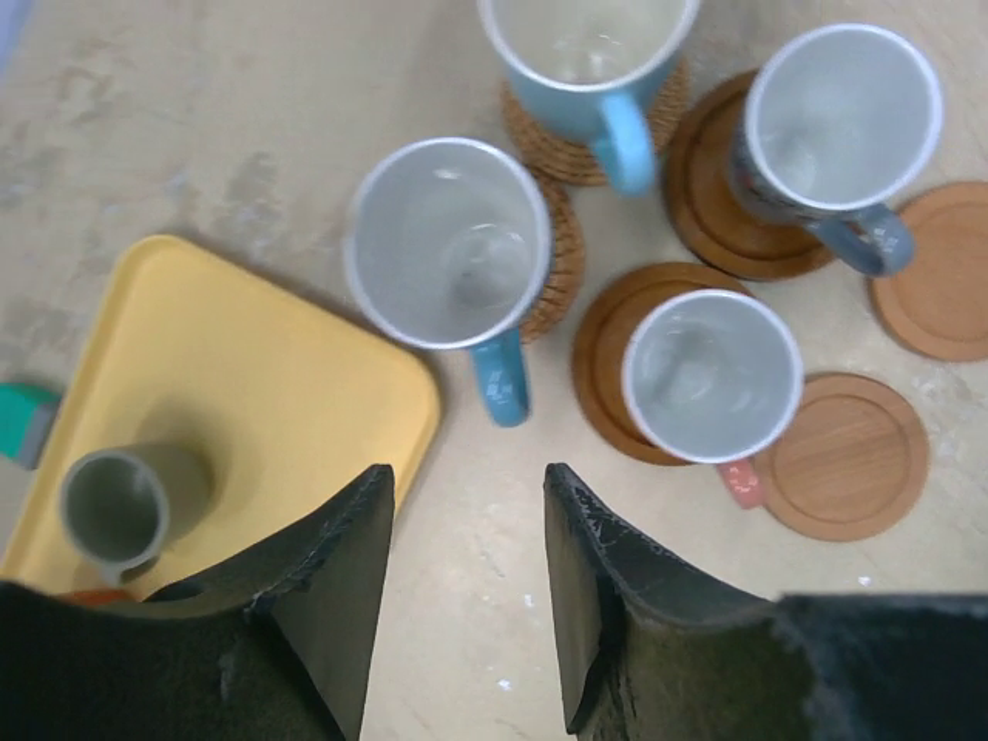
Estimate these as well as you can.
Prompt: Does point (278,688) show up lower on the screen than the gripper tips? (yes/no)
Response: Yes.

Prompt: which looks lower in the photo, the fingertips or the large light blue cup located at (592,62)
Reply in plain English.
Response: The fingertips are lower in the photo.

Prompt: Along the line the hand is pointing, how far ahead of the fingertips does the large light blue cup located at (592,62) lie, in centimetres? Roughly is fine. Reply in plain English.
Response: Looking down the gripper's axis, the fingertips are behind the large light blue cup located at (592,62) by 25 centimetres.

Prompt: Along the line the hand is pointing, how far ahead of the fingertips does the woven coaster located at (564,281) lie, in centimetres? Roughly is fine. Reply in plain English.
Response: Looking down the gripper's axis, the fingertips are behind the woven coaster located at (564,281) by 18 centimetres.

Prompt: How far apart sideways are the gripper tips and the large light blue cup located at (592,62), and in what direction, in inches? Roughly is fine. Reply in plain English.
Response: Compared with the fingertips, the large light blue cup located at (592,62) sits off to the side by 2 inches to the right.

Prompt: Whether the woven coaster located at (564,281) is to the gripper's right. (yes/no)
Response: Yes.

